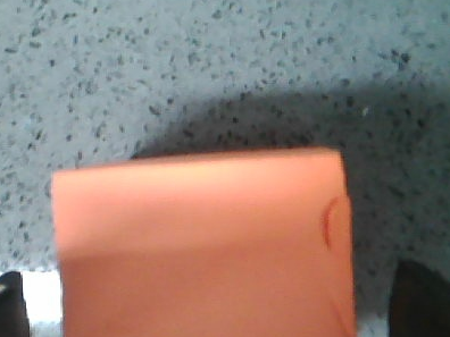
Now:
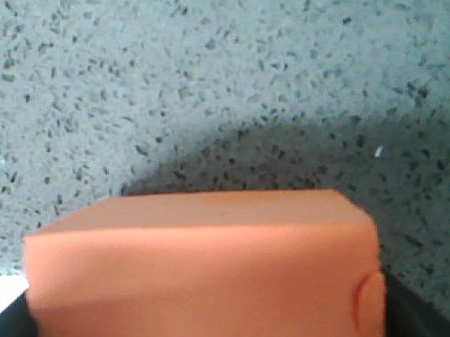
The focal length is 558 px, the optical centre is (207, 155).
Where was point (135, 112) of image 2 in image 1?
[149, 76]
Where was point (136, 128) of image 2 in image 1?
[150, 91]
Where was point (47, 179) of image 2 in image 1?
[69, 137]
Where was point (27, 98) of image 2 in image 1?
[52, 63]
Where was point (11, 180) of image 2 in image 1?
[37, 138]
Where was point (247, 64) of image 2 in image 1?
[249, 32]
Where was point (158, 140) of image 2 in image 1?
[169, 101]
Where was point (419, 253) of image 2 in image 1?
[401, 202]
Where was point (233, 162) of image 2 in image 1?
[236, 121]
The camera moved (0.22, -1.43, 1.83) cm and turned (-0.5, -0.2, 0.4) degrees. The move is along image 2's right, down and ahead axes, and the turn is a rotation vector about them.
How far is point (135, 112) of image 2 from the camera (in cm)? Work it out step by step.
In image 1: (149, 76)
Lens distortion: small
With the camera's turn undone = (149, 76) rotated by (0.5, 0.2, -0.4) degrees = (150, 71)
Parallax in y = 71 − 112 = -41 px
Pixels from centre = 71 − 155 = -84 px
Depth = (focal length × move down − pixels from centre × move ahead) ÷ parallax = (558 × (-1.43) − (-84) × 1.83) ÷ (-41) = (-797.94 − (-153.72)) ÷ (-41) = -644.22 ÷ (-41) = 15.7 cm
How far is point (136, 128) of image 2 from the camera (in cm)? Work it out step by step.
In image 1: (150, 91)
Lens distortion: small
With the camera's turn undone = (150, 91) rotated by (0.5, 0.2, -0.4) degrees = (151, 86)
Parallax in y = 86 − 128 = -42 px
Pixels from centre = 86 − 155 = -69 px
Depth = (focal length × move down − pixels from centre × move ahead) ÷ parallax = (558 × (-1.43) − (-69) × 1.83) ÷ (-42) = (-797.94 − (-126.27)) ÷ (-42) = -671.67 ÷ (-42) = 16.0 cm
